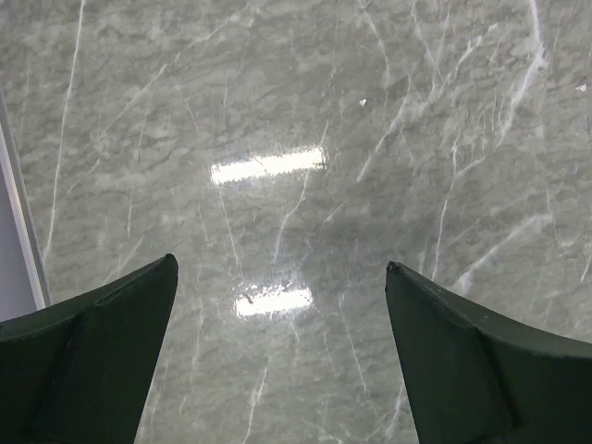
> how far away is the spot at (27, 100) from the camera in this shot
33.1 centimetres.
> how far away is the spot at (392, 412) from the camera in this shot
34.1 centimetres.
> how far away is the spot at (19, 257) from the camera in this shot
35.3 centimetres.
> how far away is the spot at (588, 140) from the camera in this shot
29.8 centimetres.
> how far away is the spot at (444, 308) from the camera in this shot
9.4 centimetres.
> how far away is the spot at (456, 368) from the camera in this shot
8.4 centimetres.
